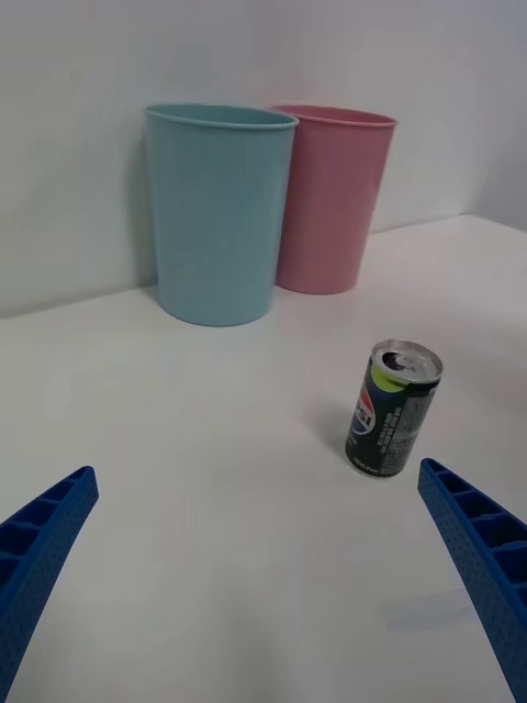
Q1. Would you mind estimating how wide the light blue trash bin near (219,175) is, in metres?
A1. 0.145

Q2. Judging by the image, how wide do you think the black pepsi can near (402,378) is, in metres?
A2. 0.048

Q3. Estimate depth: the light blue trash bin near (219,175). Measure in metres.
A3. 0.425

